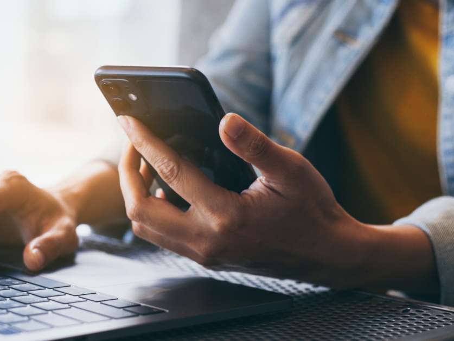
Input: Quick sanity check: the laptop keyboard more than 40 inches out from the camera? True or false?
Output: false
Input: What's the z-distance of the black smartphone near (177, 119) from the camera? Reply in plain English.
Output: Roughly 24.5 inches.
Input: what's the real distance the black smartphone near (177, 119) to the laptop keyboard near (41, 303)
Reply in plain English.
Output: About 6.1 inches, straight-line.
